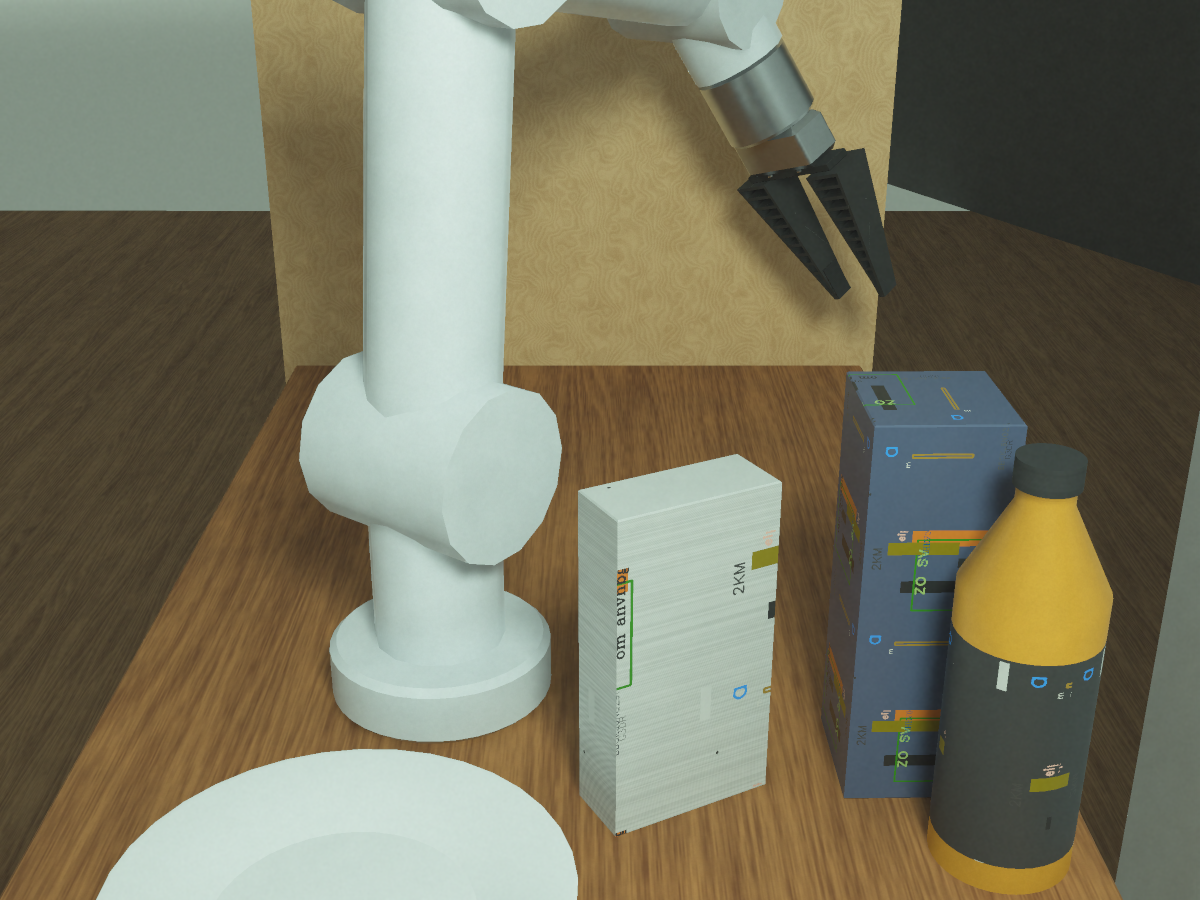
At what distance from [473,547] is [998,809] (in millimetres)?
284

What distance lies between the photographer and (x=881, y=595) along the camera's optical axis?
68.6 cm

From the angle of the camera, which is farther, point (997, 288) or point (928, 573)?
point (997, 288)

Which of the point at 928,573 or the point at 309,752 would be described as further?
the point at 309,752

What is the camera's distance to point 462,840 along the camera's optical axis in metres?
0.691

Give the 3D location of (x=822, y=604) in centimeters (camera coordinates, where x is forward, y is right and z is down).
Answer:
(91.7, 14.2, 9.9)

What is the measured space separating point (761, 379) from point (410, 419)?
2.022ft

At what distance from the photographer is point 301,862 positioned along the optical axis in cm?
68.2

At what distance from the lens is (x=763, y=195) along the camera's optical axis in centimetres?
114.1

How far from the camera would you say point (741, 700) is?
0.713m

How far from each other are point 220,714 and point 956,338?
329.2cm

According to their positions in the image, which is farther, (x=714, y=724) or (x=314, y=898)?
(x=714, y=724)

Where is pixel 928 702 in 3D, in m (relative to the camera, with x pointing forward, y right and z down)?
(0.711, 0.162, 0.125)

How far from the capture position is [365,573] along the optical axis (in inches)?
37.60

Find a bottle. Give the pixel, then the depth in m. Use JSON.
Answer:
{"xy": [1021, 685], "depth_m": 0.624}

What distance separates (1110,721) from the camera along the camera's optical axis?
2.199 metres

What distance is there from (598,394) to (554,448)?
1.593ft

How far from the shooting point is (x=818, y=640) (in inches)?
34.51
